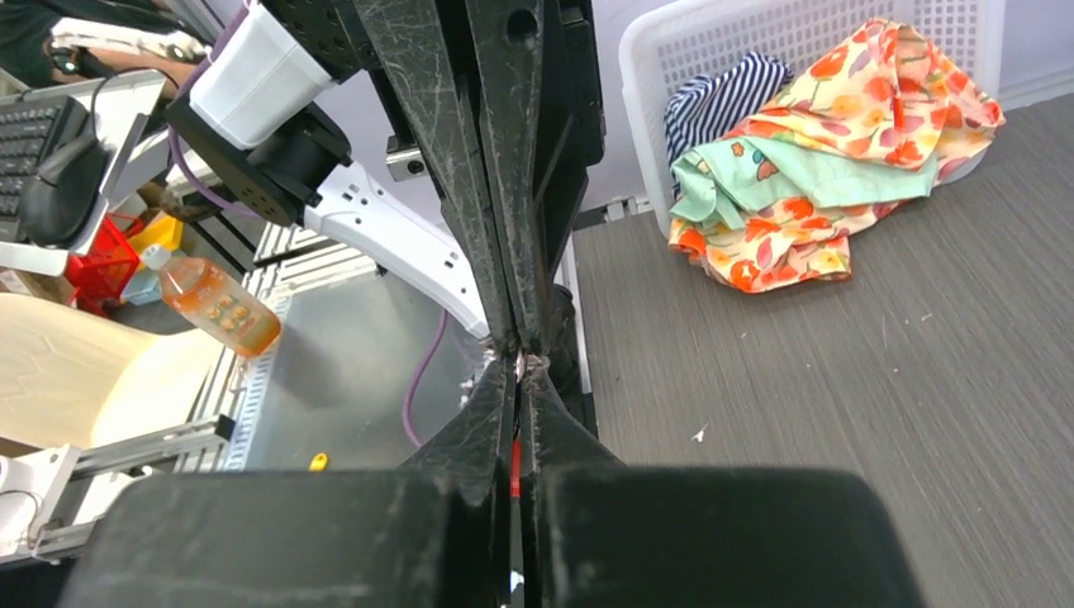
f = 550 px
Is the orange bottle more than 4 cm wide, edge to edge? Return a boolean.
True

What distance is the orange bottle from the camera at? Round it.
About 72 cm

